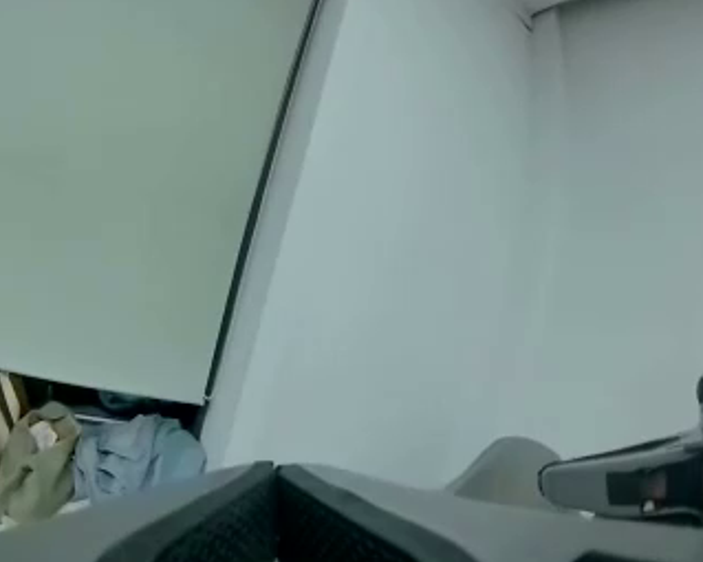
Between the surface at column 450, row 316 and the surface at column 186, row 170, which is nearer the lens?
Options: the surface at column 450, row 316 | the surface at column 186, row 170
the surface at column 186, row 170
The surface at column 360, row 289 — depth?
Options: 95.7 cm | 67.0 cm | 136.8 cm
95.7 cm
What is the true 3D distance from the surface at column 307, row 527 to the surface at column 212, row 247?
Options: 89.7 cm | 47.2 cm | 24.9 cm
89.7 cm
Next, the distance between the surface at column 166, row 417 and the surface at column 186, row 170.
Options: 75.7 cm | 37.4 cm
75.7 cm
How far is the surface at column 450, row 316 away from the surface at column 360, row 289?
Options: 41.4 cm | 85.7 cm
41.4 cm
